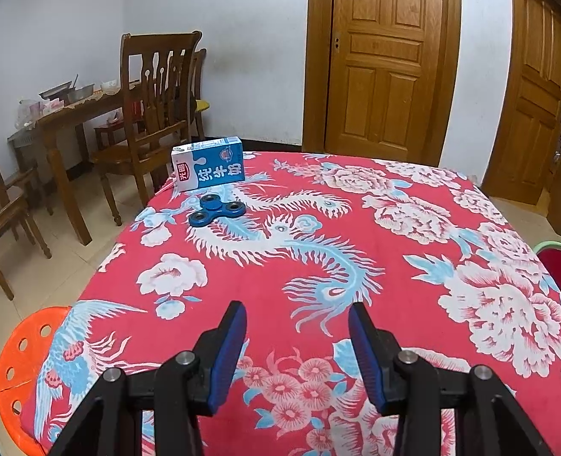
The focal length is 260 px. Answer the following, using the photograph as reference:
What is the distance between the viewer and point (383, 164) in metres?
0.468

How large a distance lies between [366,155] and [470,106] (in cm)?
92.2

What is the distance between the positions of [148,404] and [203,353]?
0.092 ft

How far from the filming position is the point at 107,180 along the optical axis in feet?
3.778

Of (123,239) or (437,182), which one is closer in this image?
(123,239)

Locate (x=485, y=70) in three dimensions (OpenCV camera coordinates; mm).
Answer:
(1216, -992, 1002)

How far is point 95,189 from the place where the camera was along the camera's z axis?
5.800 feet

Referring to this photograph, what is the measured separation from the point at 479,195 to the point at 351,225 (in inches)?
11.95

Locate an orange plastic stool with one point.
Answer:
(23, 368)

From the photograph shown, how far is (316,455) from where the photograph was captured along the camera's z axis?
10.9 cm

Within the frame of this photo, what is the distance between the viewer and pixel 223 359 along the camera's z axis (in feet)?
0.266

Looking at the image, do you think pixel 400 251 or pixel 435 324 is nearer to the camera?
pixel 435 324

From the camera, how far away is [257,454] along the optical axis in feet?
0.363

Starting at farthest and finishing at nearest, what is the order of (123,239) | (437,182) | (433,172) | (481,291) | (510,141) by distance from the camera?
(510,141) > (433,172) > (437,182) > (123,239) > (481,291)

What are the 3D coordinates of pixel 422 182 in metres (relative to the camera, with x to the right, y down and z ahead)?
(0.247, -0.082, 0.407)

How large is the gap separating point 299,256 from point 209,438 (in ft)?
0.603

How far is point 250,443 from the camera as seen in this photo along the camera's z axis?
0.385 ft

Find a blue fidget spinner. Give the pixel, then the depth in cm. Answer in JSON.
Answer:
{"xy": [215, 211], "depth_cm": 31.6}

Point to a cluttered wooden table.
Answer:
[74,108]

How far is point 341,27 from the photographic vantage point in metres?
1.478
